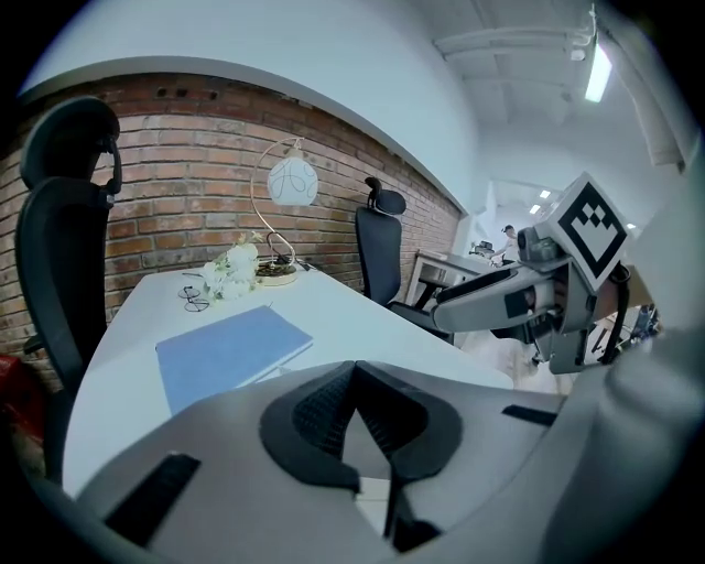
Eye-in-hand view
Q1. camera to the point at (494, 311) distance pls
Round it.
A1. 11cm

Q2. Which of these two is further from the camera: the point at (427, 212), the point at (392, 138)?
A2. the point at (427, 212)

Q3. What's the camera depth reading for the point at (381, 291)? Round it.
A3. 86cm

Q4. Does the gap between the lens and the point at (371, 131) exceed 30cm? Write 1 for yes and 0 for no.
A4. 1

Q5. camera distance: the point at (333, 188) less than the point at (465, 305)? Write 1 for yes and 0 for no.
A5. 0

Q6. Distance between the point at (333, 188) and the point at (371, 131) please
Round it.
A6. 36cm

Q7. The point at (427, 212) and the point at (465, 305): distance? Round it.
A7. 170cm

